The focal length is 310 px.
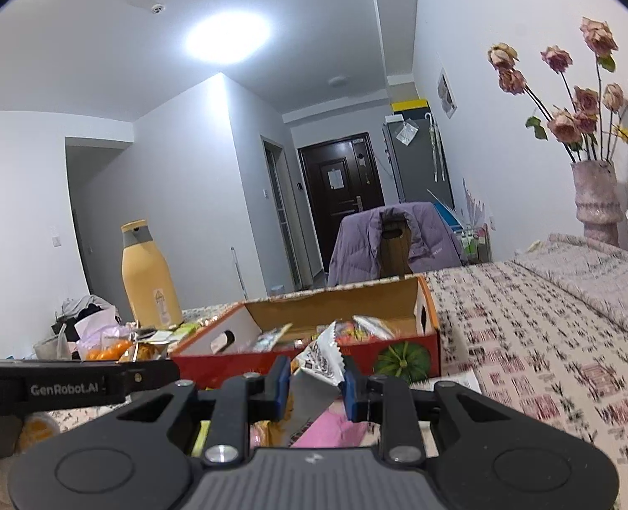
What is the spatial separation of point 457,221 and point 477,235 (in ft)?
2.246

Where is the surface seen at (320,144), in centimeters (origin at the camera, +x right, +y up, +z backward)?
(10.1, 177.6, -478.4)

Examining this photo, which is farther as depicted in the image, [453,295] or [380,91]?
[380,91]

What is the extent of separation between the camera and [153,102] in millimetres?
2896

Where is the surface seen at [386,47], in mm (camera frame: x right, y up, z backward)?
(730, 2160, -2632)

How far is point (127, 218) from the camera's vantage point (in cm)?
327.5

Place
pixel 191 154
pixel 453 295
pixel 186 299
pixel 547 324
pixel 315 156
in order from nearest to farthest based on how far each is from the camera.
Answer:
pixel 547 324, pixel 453 295, pixel 191 154, pixel 186 299, pixel 315 156

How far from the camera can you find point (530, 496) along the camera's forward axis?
1.23 inches

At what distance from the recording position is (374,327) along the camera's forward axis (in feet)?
1.111

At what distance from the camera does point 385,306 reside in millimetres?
498

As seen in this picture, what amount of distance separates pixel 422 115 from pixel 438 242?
7.406ft

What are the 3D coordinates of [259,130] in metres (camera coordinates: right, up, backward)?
(-0.664, 1.537, -3.594)

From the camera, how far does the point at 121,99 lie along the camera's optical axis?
2.551 metres

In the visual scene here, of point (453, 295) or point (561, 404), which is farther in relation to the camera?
point (453, 295)

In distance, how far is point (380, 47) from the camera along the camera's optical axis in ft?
8.881

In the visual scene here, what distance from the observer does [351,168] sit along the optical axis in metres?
4.780

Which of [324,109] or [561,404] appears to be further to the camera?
[324,109]

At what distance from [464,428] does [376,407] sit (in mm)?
31

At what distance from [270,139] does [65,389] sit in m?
4.161

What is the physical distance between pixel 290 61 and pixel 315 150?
1.942 metres

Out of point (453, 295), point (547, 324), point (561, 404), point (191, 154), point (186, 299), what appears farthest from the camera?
point (186, 299)

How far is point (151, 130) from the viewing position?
9.986ft

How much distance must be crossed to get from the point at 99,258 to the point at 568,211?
4.600m
